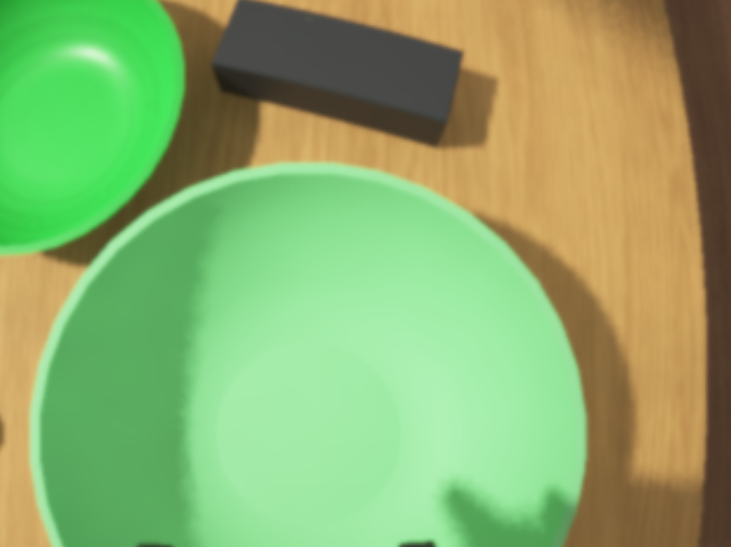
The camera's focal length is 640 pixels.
1. Which is closer: the bowl at pixel (306, 424), the spot at pixel (89, 429)?
The spot at pixel (89, 429)
2. Give me the direct distance from the bowl at pixel (306, 424) to the block at pixel (338, 70).
11.8 cm
3. What depth does the camera see the block at pixel (338, 70) at?
20.7 cm
4. Is the spot at pixel (441, 378) less than 40 cm away from where the picture was taken?
Yes
5. Please tell me whether the spot at pixel (387, 527) or the spot at pixel (576, 77) is farther from the camera.
The spot at pixel (576, 77)
6. How far back from the lens is the spot at pixel (87, 182)?
21.4 cm
7. Find the depth of the spot at pixel (299, 17).
21.0 cm
